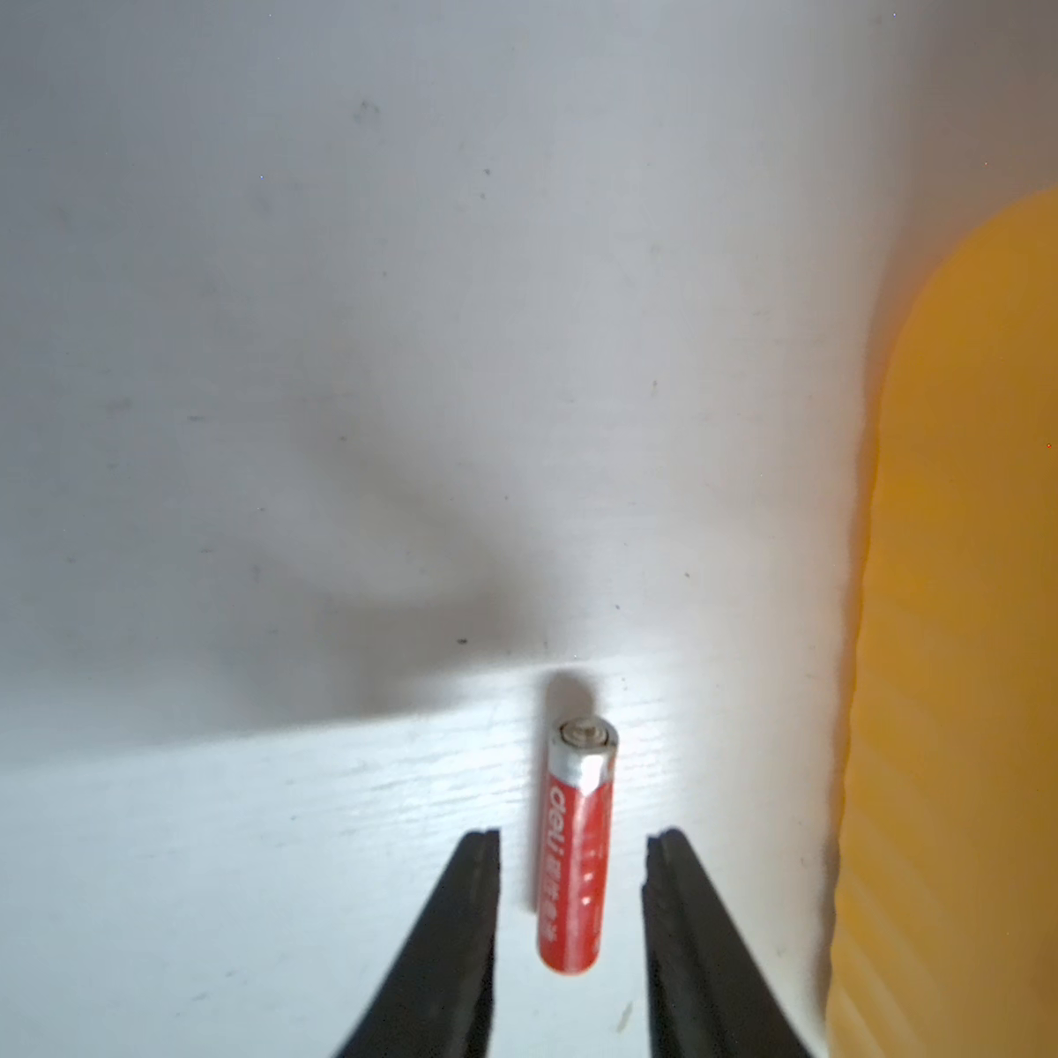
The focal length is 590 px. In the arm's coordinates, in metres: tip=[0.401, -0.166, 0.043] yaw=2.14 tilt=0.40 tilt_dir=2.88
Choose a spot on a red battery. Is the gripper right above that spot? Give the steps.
Red battery: at (574, 853)
Where the gripper would land: (551, 787)
Gap right in the picture ≈ 0.004 m
Gap up in the picture ≈ -0.013 m
Picture right, in the arm's axes = (cos(yaw), sin(yaw)) = (cos(2.14), sin(2.14)) = (-0.539, 0.842)
Picture up, in the arm's axes = (-sin(yaw), cos(yaw)) = (-0.842, -0.539)
Move = gap right * picture right + gap up * picture up = 0.004 * (-0.539, 0.842) + (-0.013) * (-0.842, -0.539) = (0.009, 0.010) m
New position = tip + move = (0.401, -0.166) + (0.009, 0.010) = (0.410, -0.156) m
Length of the move = sqrt(0.009^2 + 0.010^2) = 0.013 m
Lined up (within 0.02 m)? 0.013 < 0.02, so yes
